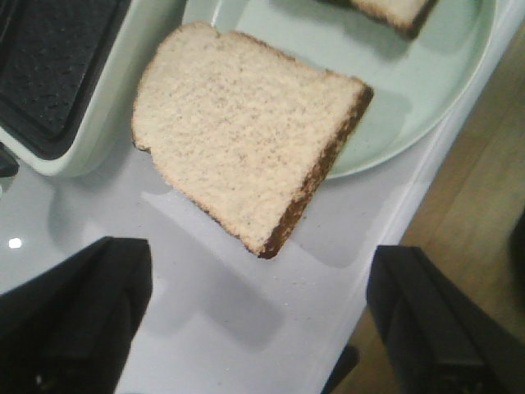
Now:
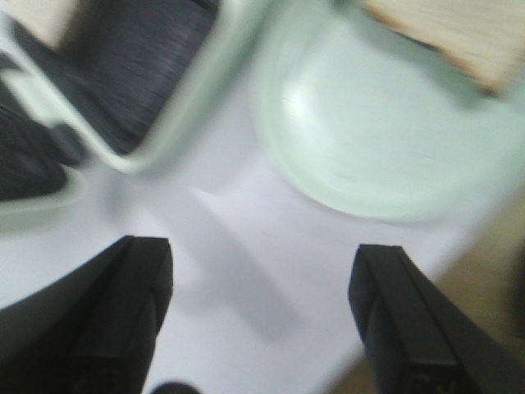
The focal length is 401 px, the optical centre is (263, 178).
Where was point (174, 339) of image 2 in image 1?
[135, 363]
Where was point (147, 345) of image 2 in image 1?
on the gripper
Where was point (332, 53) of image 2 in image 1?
[259, 21]
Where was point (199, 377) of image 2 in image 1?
out of view
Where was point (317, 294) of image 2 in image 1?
[281, 278]
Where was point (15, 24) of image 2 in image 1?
out of view
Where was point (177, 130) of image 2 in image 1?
[106, 124]
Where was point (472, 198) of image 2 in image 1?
[422, 139]
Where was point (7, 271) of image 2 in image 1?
out of view
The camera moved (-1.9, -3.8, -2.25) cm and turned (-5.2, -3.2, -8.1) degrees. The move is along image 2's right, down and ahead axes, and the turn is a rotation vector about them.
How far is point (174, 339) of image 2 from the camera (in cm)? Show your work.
Match in image 1: (135, 363)
Lens distortion: small
With the camera's turn undone = (135, 363) rotated by (5.2, 3.2, 8.1) degrees = (142, 301)
Parallax in y = 301 - 339 = -38 px
Pixels from centre = 301 - 178 = 123 px
Depth = (focal length · move down - pixels from centre · move ahead) / parallax = (401 · (-3.8) - 123 · (-2.25)) / (-38) = (-1523.8 - (-276.75)) / (-38) = -1247.05 / (-38) = 32.8 cm
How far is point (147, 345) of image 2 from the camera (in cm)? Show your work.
Match in image 1: it moves with the camera, so can't triangulate
Depth by eye ≈ 9.1 cm
